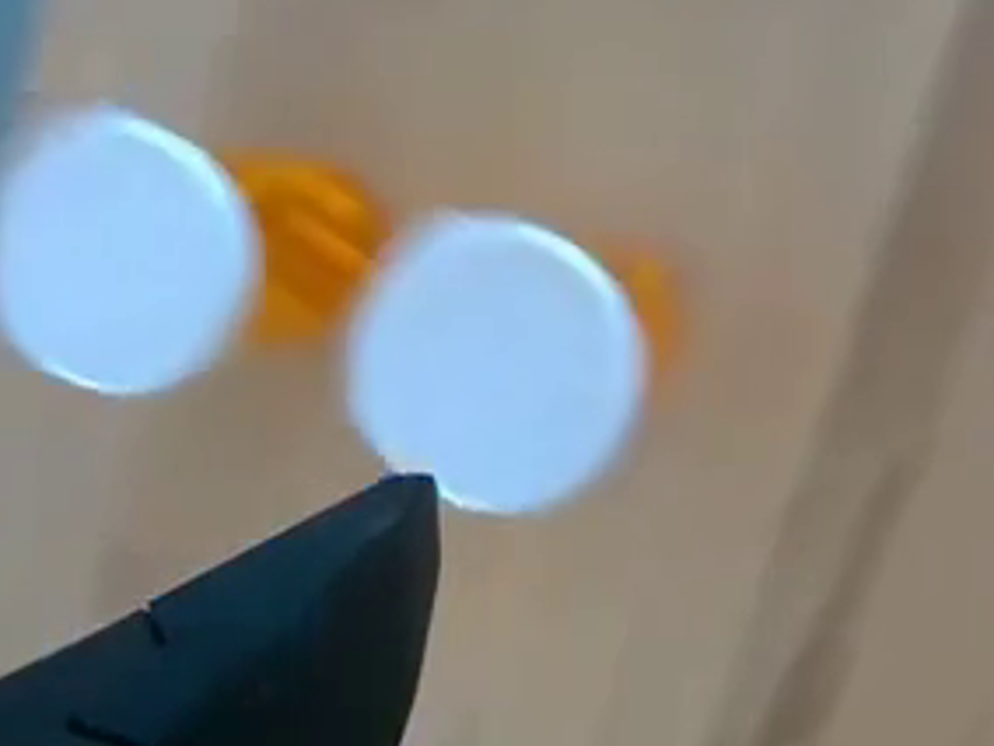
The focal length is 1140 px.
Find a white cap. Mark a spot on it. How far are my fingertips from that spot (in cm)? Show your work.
Where the fingertips would meet: pixel (773, 537), depth ≈ 11.0 cm
White cap: pixel (498, 330), depth ≈ 17.6 cm
Forward = object depth − fingertip depth = 17.6 − 11.0 = 6.6 cm
Right of the fingertips ≈ -3.6 cm
Down from the fingertips ≈ -2.0 cm
Distance = √(forward² + right² + down²) = √(6.6² + (-3.6)² + (-2.0)²) = 7.8 cm
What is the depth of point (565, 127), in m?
0.234
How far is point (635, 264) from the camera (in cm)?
23.5
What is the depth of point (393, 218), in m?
0.243
